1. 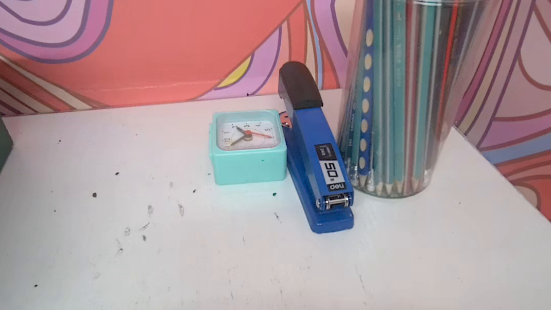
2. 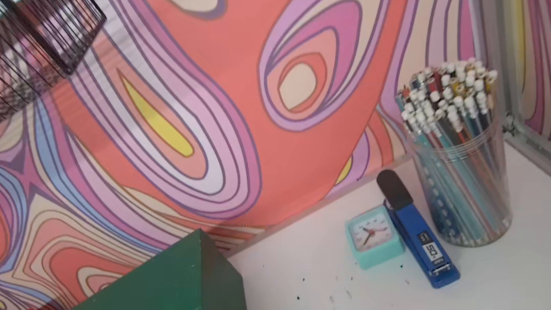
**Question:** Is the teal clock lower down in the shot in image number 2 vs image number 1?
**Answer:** yes

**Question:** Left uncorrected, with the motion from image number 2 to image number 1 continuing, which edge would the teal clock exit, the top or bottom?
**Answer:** top

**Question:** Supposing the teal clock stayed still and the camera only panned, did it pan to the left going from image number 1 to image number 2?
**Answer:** yes

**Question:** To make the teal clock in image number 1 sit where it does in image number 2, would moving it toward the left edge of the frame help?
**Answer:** no

